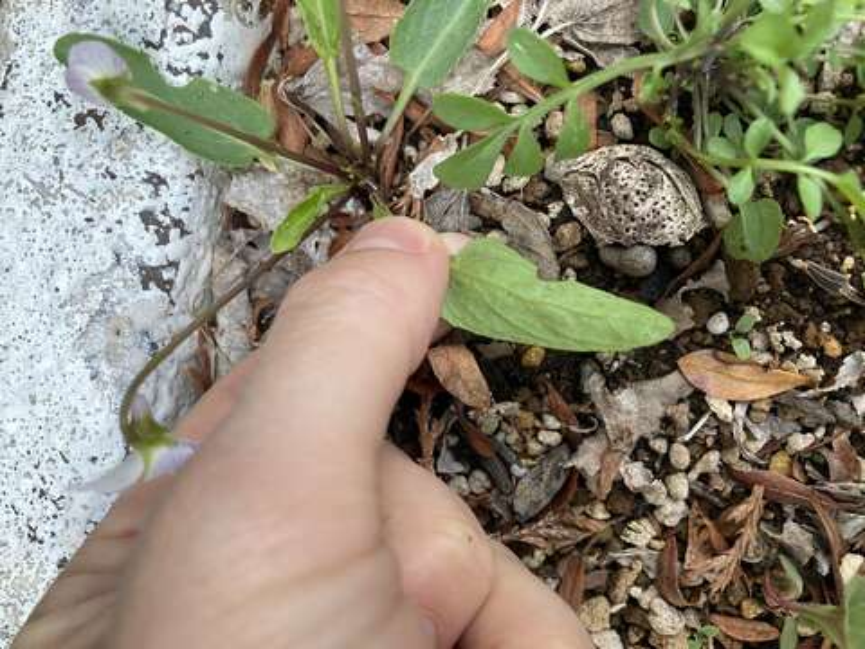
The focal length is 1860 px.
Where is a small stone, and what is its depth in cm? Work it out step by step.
Location: (629, 260)
Endpoints: (599, 255), (656, 264)
Size in the image = √((656 - 599)² + (264 - 255)²) = 58 px
Physical size ≈ 1.2 cm
Depth = focal length · physical size / size in the image = 1860 · 1.2 / 58 = 38.5 cm
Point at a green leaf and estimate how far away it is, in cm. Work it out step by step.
Location: (541, 305)
Endpoints: (451, 282), (665, 338)
Size in the image = √((665 - 451)² + (338 - 282)²) = 221 px
Physical size ≈ 4.2 cm
Depth = focal length · physical size / size in the image = 1860 · 4.2 / 221 = 35.3 cm
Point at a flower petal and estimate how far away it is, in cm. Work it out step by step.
Location: (116, 476)
Endpoints: (72, 489), (143, 464)
Size in the image = √((143 - 72)² + (489 - 464)²) = 75 px
Physical size ≈ 1.3 cm
Depth = focal length · physical size / size in the image = 1860 · 1.3 / 75 = 32.2 cm
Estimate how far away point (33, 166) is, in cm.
39.0
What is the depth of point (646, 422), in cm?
38.7
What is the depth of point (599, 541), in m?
0.390
